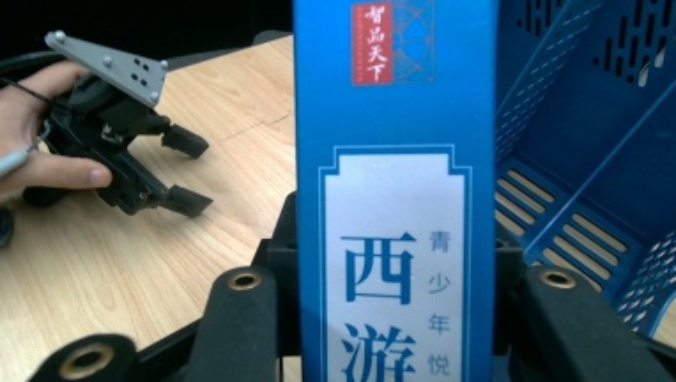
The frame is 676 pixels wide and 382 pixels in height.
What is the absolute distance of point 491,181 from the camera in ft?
0.206

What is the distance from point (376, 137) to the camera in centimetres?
6.6

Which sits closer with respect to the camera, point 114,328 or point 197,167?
point 114,328

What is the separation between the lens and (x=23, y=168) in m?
0.264

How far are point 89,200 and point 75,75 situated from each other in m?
0.120

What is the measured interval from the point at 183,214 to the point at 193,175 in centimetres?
6.4

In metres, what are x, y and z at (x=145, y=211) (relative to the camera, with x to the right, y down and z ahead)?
(-0.176, 0.019, 0.356)

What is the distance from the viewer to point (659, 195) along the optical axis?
0.352 m

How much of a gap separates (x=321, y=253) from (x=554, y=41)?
0.992 feet

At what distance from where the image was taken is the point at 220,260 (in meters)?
0.331

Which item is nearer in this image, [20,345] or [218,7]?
[20,345]

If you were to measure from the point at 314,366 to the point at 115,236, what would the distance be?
324 mm

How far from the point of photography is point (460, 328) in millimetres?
66

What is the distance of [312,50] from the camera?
0.218 feet

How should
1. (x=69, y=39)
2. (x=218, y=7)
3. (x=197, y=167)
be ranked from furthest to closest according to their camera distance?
(x=218, y=7)
(x=197, y=167)
(x=69, y=39)

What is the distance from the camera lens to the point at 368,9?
0.209ft

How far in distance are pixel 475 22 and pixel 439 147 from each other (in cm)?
2.1

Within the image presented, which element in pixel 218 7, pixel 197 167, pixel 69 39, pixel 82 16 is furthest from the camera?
pixel 218 7

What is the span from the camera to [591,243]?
1.255 feet

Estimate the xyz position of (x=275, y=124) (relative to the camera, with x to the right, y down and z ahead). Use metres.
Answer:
(-0.074, -0.079, 0.459)

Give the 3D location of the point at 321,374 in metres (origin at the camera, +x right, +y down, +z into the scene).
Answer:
(-0.003, 0.034, 0.071)

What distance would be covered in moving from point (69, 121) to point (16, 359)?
6.56 inches

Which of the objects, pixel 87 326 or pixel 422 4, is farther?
pixel 87 326
